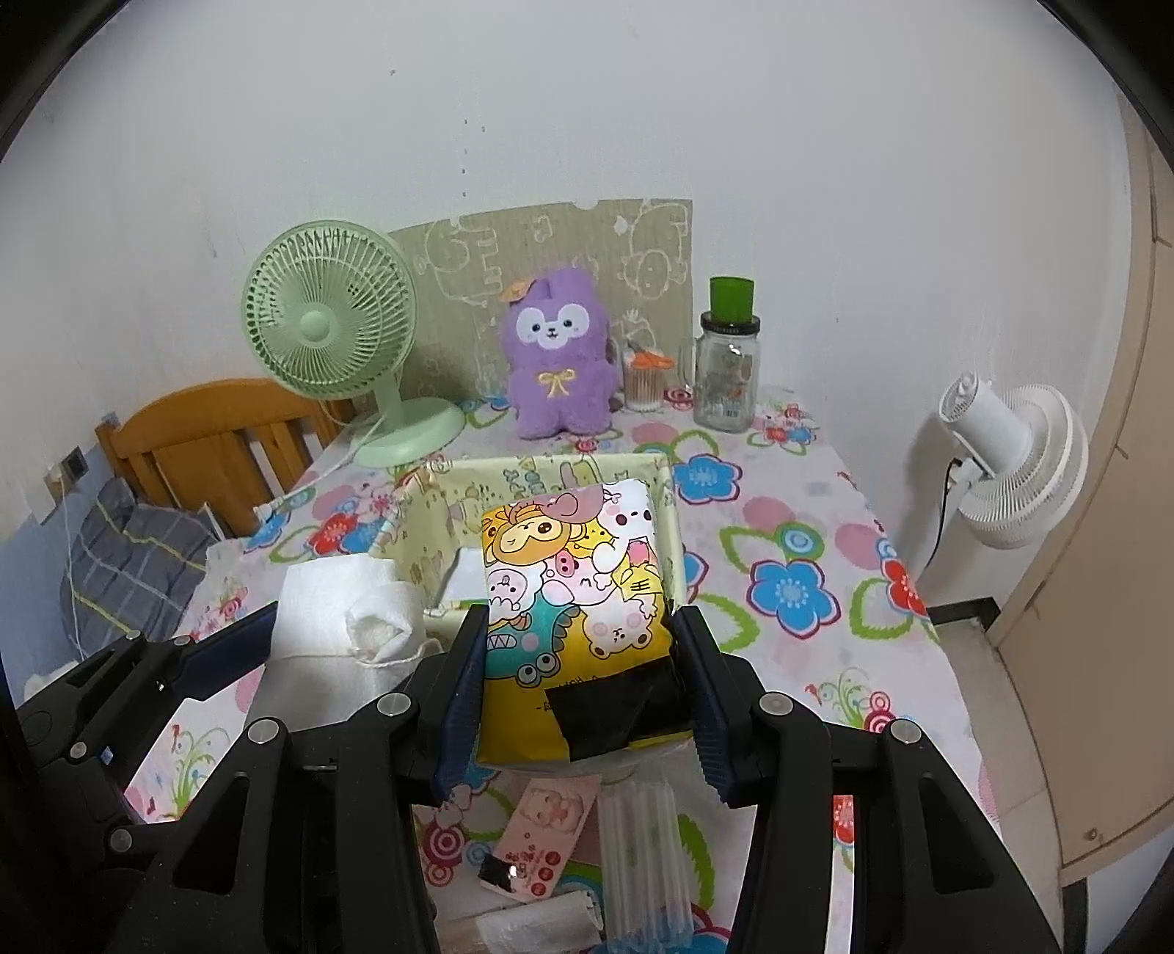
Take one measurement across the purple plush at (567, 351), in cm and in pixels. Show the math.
Actual size ~ 12.3 cm
Opposite edges: (507, 358), (605, 348)
Size in the image = sqrt((605 - 507)**2 + (358 - 348)**2) = 99 px
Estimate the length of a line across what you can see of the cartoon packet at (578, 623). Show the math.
Actual size ~ 4.4 cm
Opposite edges: (487, 639), (665, 609)
Size in the image = sqrt((665 - 487)**2 + (639 - 609)**2) = 181 px
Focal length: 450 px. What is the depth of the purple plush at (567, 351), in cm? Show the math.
Distance from the camera = focal length * actual size / size in the image = 450 * 12.3 / 99 = 55.9 cm
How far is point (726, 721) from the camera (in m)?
0.07
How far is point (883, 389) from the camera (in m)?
0.62
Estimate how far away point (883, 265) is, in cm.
49.8
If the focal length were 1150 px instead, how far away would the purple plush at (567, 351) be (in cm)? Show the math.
Distance from the camera = focal length * actual size / size in the image = 1150 * 12.3 / 99 = 142.9 cm
